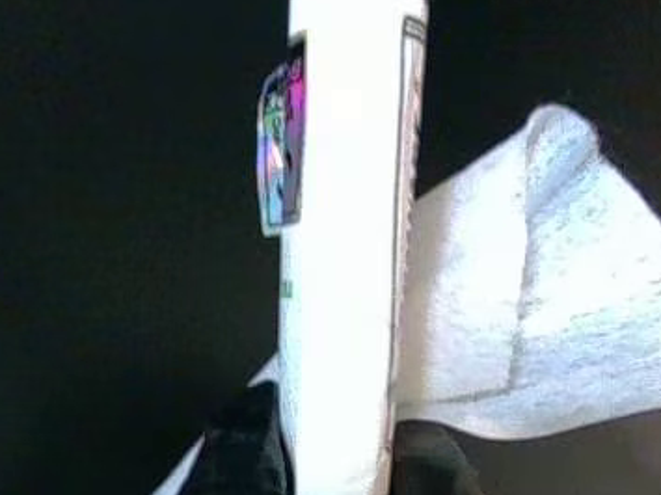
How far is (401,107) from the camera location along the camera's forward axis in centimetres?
6.9

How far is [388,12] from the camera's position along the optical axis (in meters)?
0.067

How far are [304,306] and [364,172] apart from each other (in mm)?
13

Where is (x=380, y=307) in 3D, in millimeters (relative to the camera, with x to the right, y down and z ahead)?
(5, 6, 70)

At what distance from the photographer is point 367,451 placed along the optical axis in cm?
7.2

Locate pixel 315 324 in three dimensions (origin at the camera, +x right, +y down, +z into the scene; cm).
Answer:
(-0.1, 0.7, 7.0)

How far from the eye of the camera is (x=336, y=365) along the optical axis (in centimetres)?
7.0

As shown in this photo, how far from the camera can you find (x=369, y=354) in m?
0.071

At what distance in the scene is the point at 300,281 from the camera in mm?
70

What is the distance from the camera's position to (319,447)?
0.234 ft

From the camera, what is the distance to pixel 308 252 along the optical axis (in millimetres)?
69

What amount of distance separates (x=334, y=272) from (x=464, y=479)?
0.086 ft

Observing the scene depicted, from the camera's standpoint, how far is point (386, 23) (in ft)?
0.221

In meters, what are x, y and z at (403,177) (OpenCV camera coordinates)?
(0.006, -0.006, 0.070)
